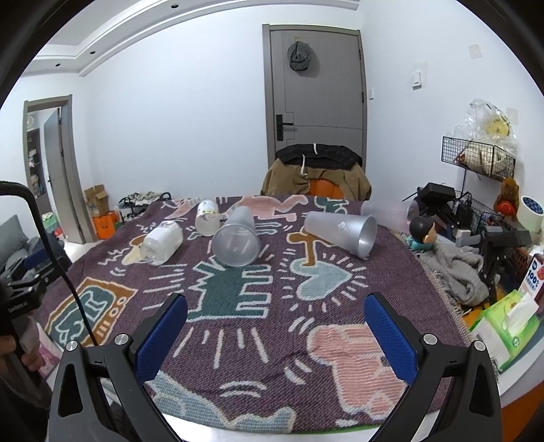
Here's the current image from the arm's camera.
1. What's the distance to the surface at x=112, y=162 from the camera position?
177 cm
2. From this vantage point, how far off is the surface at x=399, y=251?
39 cm
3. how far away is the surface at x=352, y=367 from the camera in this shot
19 cm
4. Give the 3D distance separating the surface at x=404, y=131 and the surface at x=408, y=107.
16 cm
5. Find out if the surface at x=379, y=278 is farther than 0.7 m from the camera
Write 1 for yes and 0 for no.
0
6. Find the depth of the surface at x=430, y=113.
67 cm
